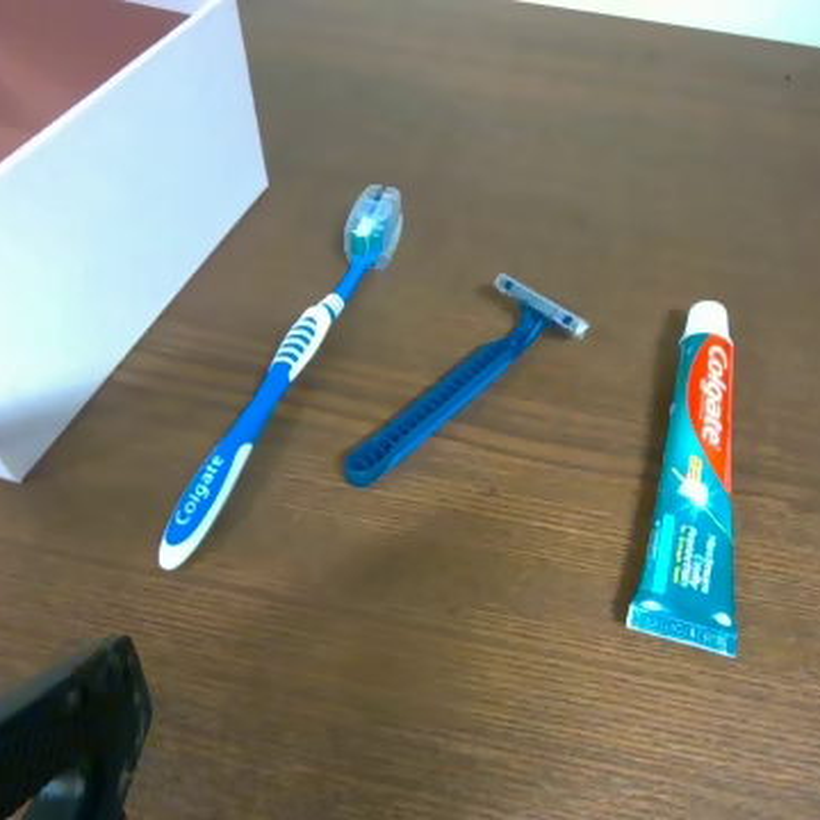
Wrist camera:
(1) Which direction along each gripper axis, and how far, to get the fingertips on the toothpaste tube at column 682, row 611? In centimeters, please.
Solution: Right: 5.6cm, down: 8.2cm, forward: 11.1cm
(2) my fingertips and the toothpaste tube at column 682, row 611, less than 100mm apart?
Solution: No
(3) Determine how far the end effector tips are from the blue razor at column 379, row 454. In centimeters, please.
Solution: Approx. 17.7cm
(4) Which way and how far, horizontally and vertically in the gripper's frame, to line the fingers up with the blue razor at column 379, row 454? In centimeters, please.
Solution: Left: 4.5cm, down: 5.4cm
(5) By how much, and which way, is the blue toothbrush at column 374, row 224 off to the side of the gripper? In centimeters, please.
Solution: Left: 5.8cm
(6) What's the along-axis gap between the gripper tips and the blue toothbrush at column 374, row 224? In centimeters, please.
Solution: Approx. 25.9cm
